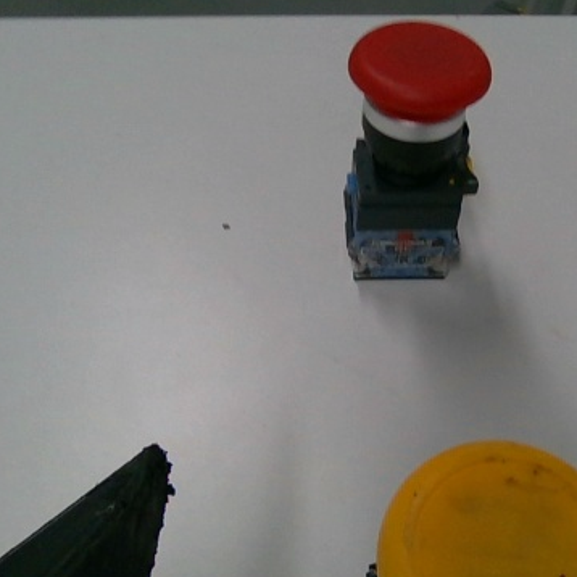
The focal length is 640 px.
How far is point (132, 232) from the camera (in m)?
0.222
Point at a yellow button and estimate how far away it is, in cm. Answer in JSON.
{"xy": [506, 566], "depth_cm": 9.0}
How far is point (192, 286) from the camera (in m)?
0.210
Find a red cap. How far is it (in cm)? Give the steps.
Position in the image: (421, 73)
Edges: (350, 71), (490, 71)
Span in the image = 490 - 350 = 140 px
True span ≈ 3.6 cm
Distance = focal length * true span / span in the image = 640 * 3.6 / 140 = 16.5 cm
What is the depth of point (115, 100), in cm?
26.3
